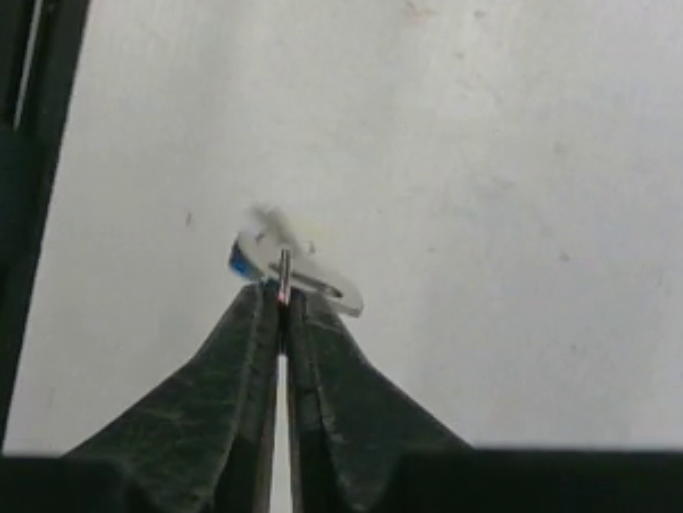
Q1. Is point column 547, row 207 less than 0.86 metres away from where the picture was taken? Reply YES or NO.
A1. YES

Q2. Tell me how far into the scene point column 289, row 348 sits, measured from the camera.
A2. It's about 0.126 metres away.

